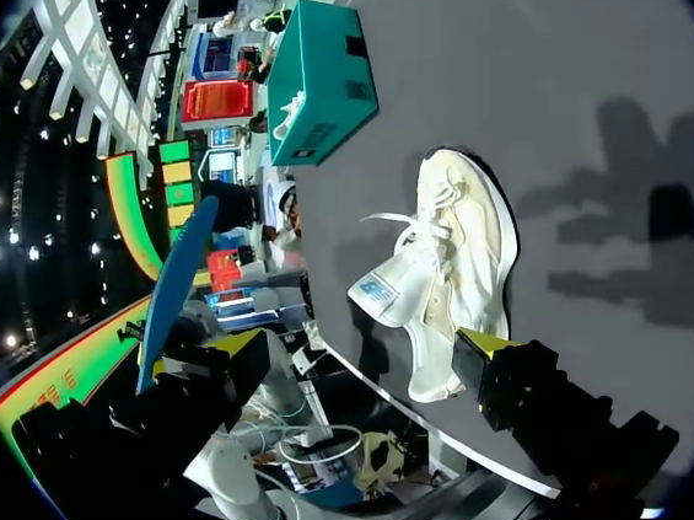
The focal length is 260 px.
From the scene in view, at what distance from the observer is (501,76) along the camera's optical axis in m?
0.195

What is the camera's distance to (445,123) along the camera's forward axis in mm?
294

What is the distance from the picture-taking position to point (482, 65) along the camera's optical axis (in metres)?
0.211

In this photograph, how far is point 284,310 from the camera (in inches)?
216.70

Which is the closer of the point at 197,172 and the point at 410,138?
the point at 410,138

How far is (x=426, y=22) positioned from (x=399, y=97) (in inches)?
5.56

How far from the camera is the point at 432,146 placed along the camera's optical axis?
1.068 feet

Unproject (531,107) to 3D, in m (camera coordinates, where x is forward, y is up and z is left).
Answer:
(0.180, 0.151, -0.186)

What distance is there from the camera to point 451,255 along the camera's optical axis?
243 millimetres

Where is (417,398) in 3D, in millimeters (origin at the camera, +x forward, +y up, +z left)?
(253, -156, -76)

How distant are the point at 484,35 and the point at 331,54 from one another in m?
0.289

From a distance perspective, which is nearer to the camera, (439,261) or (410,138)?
(439,261)

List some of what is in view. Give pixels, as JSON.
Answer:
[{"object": "insole", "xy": [177, 284]}]

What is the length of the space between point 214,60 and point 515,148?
771.5 centimetres

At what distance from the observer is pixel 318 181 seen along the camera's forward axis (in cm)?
75.0

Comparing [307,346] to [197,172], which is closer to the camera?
[307,346]

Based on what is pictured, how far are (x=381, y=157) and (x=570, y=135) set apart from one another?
13.13 inches

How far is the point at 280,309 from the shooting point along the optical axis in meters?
5.597
